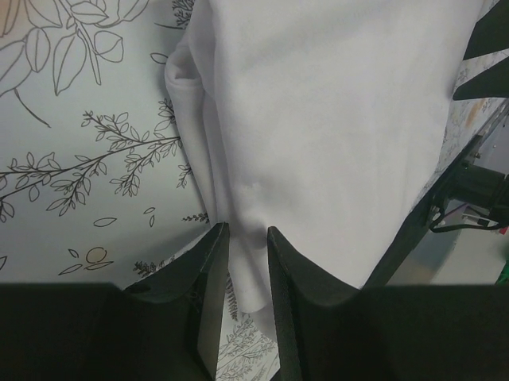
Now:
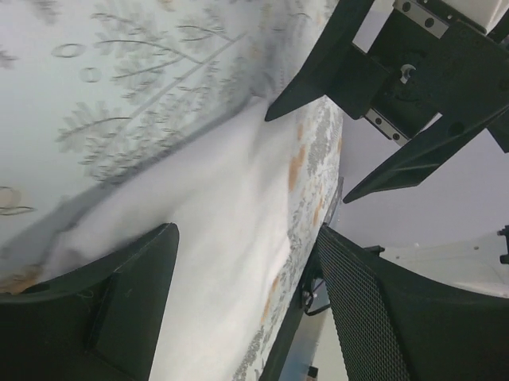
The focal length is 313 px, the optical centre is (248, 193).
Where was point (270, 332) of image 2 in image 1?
[385, 226]
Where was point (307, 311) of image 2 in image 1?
[433, 227]
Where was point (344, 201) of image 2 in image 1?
moved
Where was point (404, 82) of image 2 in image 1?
out of view
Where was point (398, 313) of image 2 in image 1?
on the gripper
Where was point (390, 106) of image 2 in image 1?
out of view
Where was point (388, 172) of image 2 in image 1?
moved
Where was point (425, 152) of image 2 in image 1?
moved
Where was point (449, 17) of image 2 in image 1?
out of view
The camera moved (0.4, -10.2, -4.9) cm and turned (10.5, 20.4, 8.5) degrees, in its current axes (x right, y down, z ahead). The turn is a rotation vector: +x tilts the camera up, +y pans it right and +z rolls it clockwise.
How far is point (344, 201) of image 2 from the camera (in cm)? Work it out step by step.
Same point in image 1: it moved, so can't triangulate
Depth ≈ 21.9 cm
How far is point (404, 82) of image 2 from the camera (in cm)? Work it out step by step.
Same point in image 1: out of view, so can't triangulate
Depth ≈ 24.3 cm
